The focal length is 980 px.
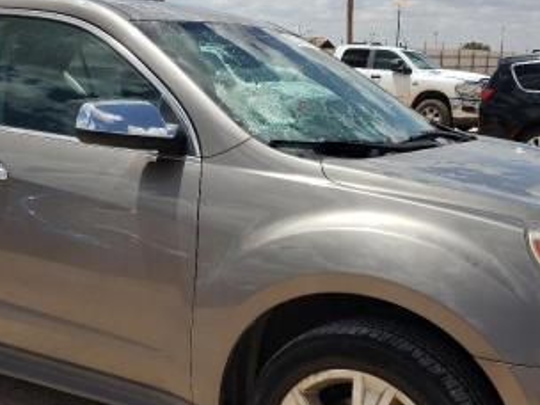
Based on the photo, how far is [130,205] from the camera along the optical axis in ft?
10.8

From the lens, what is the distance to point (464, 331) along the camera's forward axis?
2.68m

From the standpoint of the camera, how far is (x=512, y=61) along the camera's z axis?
12159 mm

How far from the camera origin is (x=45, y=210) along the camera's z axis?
3460 mm

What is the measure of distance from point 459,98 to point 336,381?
16.4m

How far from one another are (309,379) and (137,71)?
4.14ft

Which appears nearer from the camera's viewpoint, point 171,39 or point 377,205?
point 377,205

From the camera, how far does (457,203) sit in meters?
2.88

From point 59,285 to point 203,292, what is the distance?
0.62 meters

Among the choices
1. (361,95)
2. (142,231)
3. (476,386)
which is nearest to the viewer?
(476,386)

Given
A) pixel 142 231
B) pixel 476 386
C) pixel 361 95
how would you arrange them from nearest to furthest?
pixel 476 386, pixel 142 231, pixel 361 95

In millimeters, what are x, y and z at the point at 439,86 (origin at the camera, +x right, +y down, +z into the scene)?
(3246, -2218, 18996)

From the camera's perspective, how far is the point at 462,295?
8.83ft

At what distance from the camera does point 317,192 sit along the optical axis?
3.02m

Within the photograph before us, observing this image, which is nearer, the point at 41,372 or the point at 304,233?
the point at 304,233

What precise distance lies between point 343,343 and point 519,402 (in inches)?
20.6

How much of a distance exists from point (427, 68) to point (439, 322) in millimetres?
17284

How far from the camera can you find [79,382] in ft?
11.5

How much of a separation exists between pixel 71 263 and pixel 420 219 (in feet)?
4.15

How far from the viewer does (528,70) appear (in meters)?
12.0

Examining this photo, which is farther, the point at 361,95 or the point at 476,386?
the point at 361,95

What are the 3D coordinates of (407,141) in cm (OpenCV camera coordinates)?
(53, -23, 377)

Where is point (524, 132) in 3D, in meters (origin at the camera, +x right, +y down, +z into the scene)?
(3.04, -0.83, 11.84)
